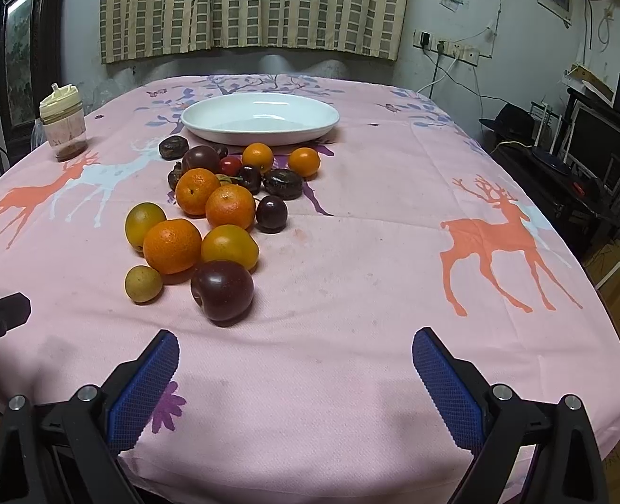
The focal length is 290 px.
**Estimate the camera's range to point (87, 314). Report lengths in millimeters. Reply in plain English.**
Maybe 155 millimeters.

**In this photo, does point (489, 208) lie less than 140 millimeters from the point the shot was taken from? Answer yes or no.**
No

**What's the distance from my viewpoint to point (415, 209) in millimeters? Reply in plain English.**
About 297 millimeters.

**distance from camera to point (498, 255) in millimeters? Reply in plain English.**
The camera is 249 millimeters from point (498, 255).

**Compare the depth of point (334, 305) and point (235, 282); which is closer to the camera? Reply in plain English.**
Point (235, 282) is the nearer one.

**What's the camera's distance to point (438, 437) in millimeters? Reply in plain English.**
120 millimeters from the camera.

